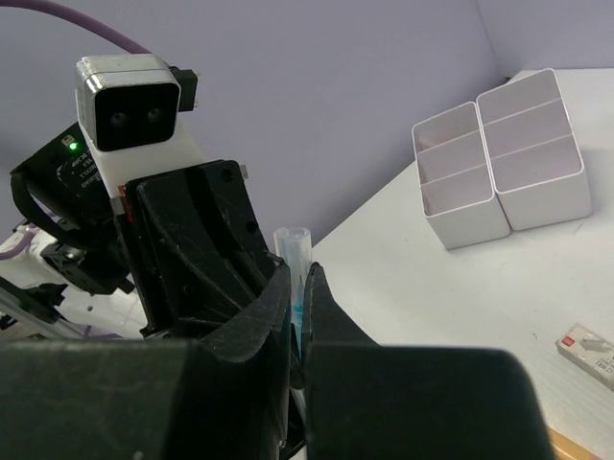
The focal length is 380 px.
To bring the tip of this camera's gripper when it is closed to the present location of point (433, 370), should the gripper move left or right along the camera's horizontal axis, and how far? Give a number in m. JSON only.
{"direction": "right", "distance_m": 0.016}

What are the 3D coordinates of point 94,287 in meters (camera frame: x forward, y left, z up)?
(0.302, 0.179, -0.048)

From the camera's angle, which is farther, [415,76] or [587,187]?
[415,76]

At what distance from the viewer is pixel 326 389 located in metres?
0.031

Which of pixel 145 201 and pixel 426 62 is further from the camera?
pixel 426 62

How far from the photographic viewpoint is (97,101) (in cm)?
16.7

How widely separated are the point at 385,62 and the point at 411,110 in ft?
0.374

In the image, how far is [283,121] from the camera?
705 millimetres

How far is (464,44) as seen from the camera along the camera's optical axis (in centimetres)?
78.0

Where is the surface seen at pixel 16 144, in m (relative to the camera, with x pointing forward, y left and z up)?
(0.569, 0.457, 0.127)

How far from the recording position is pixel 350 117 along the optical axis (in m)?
0.747

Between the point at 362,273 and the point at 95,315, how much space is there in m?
0.385

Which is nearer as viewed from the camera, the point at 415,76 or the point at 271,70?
the point at 271,70

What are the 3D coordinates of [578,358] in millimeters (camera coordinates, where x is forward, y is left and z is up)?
(338, -239, -120)

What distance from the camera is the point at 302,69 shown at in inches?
27.02

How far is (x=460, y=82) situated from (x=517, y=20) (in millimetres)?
147

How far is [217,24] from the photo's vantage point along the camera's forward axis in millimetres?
616

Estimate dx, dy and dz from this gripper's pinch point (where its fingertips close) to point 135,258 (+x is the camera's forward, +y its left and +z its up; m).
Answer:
(0.053, 0.091, 0.002)

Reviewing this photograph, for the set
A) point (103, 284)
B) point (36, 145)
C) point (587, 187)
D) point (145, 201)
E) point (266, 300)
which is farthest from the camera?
point (36, 145)

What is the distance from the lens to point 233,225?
0.201m

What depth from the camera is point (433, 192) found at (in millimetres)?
532

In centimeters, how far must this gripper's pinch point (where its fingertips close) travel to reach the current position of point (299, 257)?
1.2

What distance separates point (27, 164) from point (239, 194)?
13.4 centimetres

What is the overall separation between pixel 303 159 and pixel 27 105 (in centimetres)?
45.1

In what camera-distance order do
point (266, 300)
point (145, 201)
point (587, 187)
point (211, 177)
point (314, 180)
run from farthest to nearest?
1. point (314, 180)
2. point (587, 187)
3. point (211, 177)
4. point (145, 201)
5. point (266, 300)

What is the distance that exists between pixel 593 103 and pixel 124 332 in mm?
758

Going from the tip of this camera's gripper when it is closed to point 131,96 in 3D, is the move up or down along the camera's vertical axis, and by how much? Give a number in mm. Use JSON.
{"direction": "up", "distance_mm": 81}
